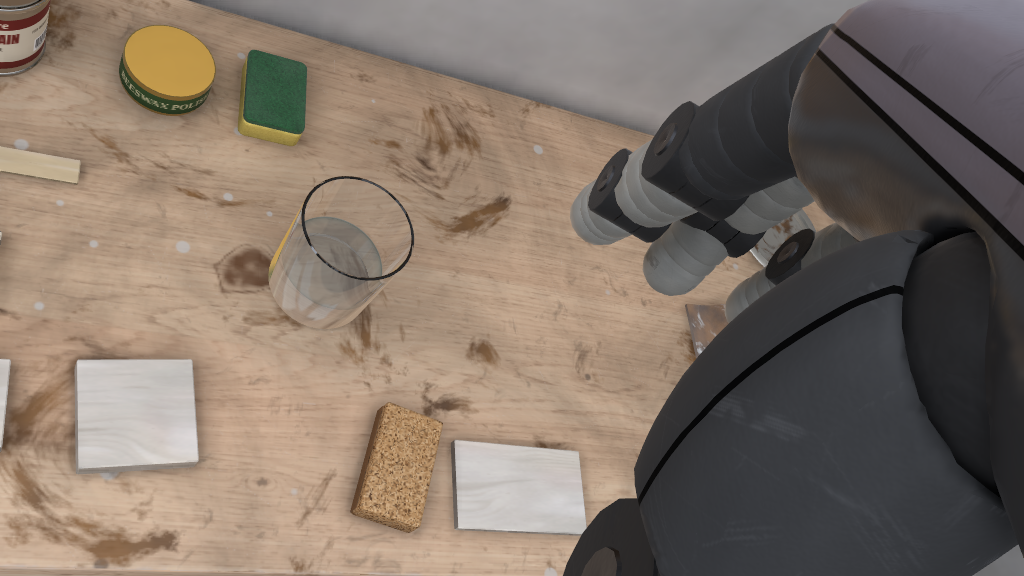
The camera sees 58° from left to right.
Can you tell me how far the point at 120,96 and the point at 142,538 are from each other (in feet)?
1.461

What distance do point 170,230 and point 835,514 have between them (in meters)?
0.906

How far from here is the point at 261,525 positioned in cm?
82.4

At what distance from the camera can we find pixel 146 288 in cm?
86.7

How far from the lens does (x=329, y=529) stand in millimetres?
852

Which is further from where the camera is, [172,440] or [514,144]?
[514,144]

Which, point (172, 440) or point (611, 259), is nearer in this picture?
point (172, 440)

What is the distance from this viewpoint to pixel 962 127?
0.264 feet

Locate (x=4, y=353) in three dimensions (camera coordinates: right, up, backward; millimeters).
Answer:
(-428, -55, -783)

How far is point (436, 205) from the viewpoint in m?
1.077

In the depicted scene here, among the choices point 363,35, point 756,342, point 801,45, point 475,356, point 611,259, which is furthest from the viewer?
point 611,259

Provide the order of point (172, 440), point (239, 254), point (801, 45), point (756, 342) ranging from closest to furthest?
1. point (756, 342)
2. point (801, 45)
3. point (172, 440)
4. point (239, 254)

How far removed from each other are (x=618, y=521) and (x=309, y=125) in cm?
98.7

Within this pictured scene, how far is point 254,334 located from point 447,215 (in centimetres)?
28.2

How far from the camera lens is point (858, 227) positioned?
0.333ft

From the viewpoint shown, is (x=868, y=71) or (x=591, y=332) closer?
(x=868, y=71)

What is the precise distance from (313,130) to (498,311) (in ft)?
0.952

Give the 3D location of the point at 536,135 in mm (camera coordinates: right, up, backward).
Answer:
(32, 199, -1208)

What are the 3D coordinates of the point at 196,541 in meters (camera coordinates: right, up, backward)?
(-0.269, -0.217, -0.792)

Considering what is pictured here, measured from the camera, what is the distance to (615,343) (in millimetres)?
1119

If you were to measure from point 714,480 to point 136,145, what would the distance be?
3.096 feet

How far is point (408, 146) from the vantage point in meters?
1.095

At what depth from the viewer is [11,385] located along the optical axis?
77.5 centimetres
